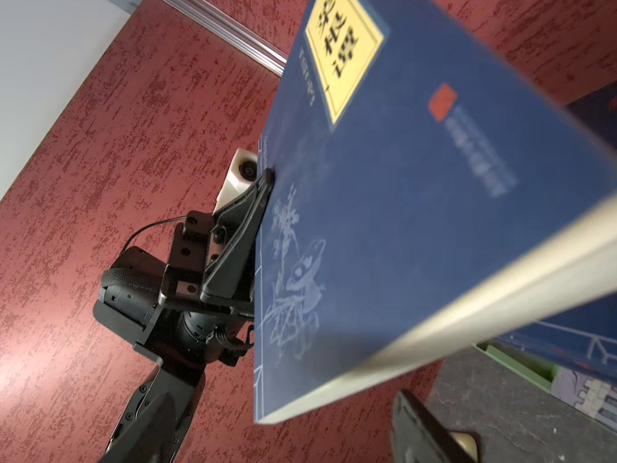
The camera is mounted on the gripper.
To drag a selection box from the center of the close book at (456, 216) to the center of the yellow label at (342, 33) in top-origin pixel coordinates, would the y displacement be positive or negative?
Answer: negative
To keep a napkin apart from the close book at (456, 216), which side of the photo, left or right, should it be placed on?
Answer: left
